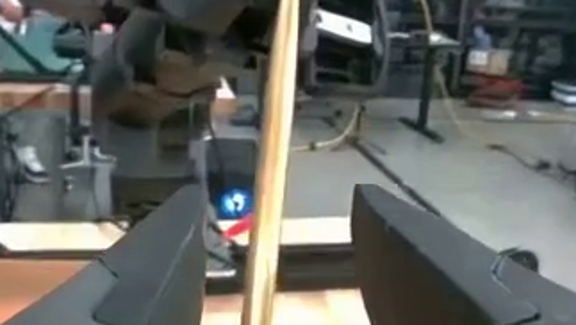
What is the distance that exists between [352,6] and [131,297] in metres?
0.281

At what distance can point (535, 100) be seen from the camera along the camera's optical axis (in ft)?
18.485

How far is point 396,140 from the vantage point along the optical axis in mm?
4619

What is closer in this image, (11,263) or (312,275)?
(11,263)

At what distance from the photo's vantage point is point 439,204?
332.7cm

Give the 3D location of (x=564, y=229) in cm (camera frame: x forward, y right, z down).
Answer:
(313.7, 141.1, 33.5)

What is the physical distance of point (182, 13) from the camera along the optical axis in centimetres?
23.1

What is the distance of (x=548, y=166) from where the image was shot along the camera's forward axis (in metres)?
4.152

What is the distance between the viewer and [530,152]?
4361mm

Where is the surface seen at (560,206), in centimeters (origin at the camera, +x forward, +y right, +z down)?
(344.9, 153.7, 23.9)

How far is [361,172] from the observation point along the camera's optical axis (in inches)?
148.07

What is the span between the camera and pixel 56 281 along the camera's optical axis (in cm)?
51.7

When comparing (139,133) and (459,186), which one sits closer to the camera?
(139,133)

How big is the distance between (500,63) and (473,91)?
352 mm

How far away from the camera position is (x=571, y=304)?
7.0cm

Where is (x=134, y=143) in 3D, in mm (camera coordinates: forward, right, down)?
(351, -95, -12)

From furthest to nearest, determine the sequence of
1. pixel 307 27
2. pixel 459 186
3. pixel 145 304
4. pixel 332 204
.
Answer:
pixel 459 186
pixel 332 204
pixel 307 27
pixel 145 304

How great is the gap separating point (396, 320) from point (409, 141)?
4591 millimetres

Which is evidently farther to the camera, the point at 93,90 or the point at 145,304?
the point at 93,90

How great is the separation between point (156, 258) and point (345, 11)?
0.267m

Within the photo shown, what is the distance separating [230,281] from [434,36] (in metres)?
4.628

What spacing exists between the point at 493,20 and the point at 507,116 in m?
0.885

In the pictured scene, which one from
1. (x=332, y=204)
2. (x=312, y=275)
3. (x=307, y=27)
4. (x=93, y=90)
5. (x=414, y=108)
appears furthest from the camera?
(x=414, y=108)
